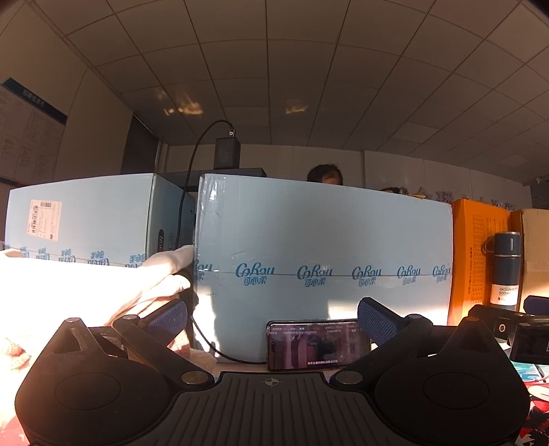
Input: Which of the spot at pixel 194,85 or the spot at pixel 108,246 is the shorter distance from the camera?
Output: spot at pixel 108,246
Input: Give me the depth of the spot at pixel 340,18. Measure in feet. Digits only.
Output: 5
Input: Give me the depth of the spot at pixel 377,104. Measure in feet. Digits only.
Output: 9
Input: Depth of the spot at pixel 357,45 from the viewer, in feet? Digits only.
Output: 6
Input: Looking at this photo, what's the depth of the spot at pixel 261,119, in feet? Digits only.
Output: 11
